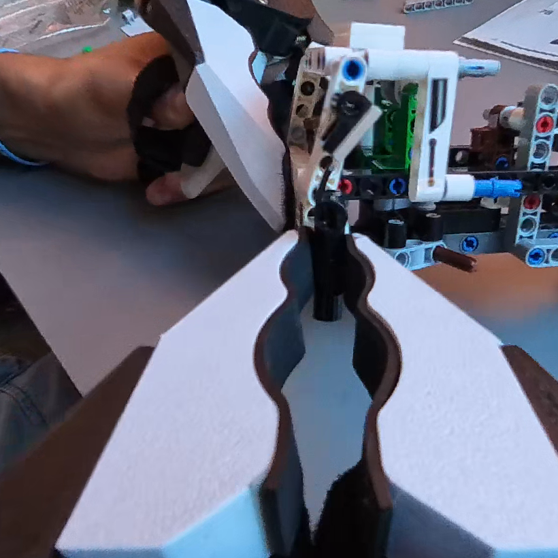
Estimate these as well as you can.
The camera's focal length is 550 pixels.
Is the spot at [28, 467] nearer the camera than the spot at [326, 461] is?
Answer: yes
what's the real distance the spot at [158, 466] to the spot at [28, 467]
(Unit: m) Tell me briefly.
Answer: Best guess: 0.017 m.
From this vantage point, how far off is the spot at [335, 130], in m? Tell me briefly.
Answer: The depth is 0.138 m.
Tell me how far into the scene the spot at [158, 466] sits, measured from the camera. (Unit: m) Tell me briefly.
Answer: Depth: 0.075 m.
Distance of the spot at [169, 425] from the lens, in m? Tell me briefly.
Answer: Close to 0.081 m.
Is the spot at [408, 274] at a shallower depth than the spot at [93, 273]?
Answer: yes
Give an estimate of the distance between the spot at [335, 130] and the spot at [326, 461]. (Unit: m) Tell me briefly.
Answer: Roughly 0.111 m in a straight line.
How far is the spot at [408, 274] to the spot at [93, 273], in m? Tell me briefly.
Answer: Roughly 0.209 m.
